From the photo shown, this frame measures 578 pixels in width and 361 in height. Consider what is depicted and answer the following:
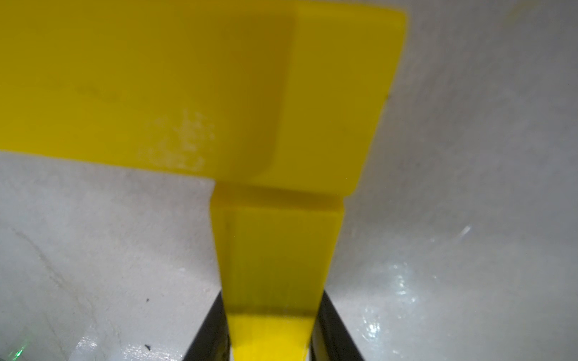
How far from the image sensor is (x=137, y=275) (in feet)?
0.330

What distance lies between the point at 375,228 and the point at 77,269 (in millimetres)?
126

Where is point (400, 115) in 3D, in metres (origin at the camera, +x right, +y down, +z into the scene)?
(0.024, -0.013, 0.054)

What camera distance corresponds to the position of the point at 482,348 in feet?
0.370

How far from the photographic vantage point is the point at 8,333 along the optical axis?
0.521 ft

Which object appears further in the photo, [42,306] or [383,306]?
[42,306]

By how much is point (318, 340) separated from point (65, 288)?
0.409 feet

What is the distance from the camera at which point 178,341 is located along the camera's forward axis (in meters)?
0.139

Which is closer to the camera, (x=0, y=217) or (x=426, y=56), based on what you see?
(x=426, y=56)

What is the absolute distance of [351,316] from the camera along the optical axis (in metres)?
0.107

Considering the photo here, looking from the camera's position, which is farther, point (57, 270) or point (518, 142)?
point (57, 270)

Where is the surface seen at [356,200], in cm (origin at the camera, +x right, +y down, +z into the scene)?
(1.9, 0.5, 6.9)

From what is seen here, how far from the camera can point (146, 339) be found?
14.2 centimetres

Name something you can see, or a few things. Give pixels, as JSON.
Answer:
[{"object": "crosswise yellow bar", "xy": [118, 70]}]

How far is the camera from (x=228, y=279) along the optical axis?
0.068 metres

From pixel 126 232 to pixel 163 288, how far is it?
35 mm

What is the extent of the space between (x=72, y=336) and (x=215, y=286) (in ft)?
0.441

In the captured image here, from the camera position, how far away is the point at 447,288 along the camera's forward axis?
0.090 metres
